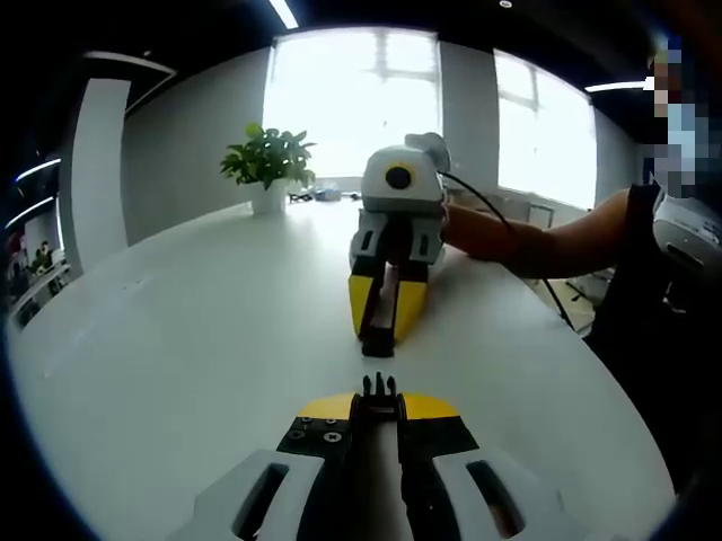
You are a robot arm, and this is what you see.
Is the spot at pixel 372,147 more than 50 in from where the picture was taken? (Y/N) Y
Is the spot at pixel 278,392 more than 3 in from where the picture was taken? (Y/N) Y
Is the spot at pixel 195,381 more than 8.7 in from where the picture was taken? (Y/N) N
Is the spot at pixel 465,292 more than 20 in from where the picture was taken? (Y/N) N
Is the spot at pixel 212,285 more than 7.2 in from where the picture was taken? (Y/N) Y
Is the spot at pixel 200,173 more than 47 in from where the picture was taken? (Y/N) Y
